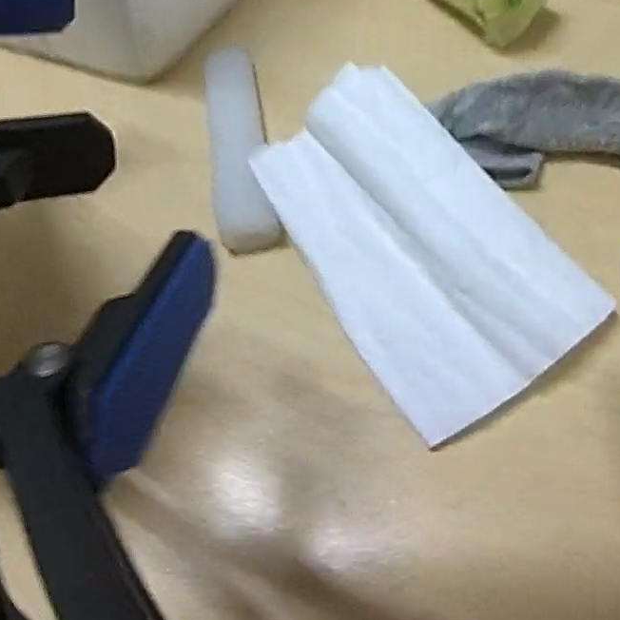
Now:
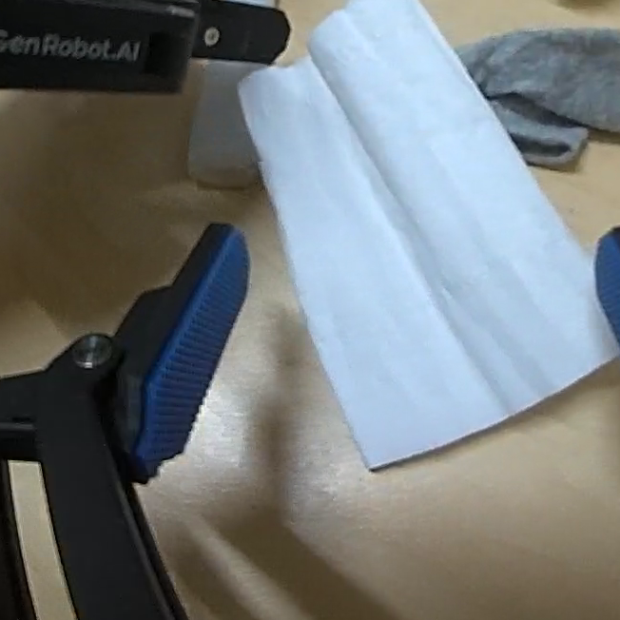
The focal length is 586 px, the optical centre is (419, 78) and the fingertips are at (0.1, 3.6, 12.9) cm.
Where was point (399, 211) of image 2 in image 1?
[411, 242]
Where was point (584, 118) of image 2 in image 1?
[537, 144]
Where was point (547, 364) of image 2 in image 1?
[553, 333]
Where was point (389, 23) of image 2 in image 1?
[371, 93]
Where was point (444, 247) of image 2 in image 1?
[453, 262]
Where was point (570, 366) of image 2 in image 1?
[570, 332]
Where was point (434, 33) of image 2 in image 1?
[408, 97]
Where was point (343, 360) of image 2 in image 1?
[389, 364]
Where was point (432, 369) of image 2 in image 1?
[463, 358]
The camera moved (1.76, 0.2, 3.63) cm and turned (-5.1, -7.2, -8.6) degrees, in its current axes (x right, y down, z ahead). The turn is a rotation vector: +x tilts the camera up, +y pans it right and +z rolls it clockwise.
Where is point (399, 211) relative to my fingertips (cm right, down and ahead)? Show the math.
Match in image 1: (411, 242)
Lens distortion: small
With the camera's turn undone = (411, 242) rotated by (5.1, 7.2, 8.6) degrees = (464, 190)
Shift in x = 464 - 399 = 65 px
Pixels from centre = 464 - 419 = 45 px
Depth = (focal length · move right - pixels from centre · move ahead) / shift = (586 · 1.76 - 45 · 3.63) / 65 = (1031.36 - 163.35) / 65 = 868.01 / 65 = 13.4 cm
Right of the camera = (x - centre x) · depth / focal length = (399 - 419) · 13.4 / 586 = -0.5 cm
Down from the camera = (y - centre y) · depth / focal length = (211 - 78) · 13.4 / 586 = 3.0 cm
From the fingertips = (right, down, depth) - fingertips = (-0.5, 3.0, 13.4) - (0.1, 3.6, 12.9) = (-0.6, -0.6, 0.5) cm
Is that point where the fingertips would close? maybe
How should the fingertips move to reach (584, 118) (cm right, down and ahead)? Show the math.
Match in image 1: (537, 144)
Lens distortion: too large to triangulate
Depth by eye ≈ 17.4 cm
Right of the camera = (x - centre x) · depth / focal length = (584 - 419) · 17.4 / 586 = 4.9 cm
Down from the camera = (y - centre y) · depth / focal length = (118 - 78) · 17.4 / 586 = 1.2 cm
From the fingertips = (right, down, depth) - fingertips = (4.9, 1.2, 17.4) - (0.1, 3.6, 12.9) = (4.8, -2.4, 4.5) cm
Is that point where the fingertips would close? no
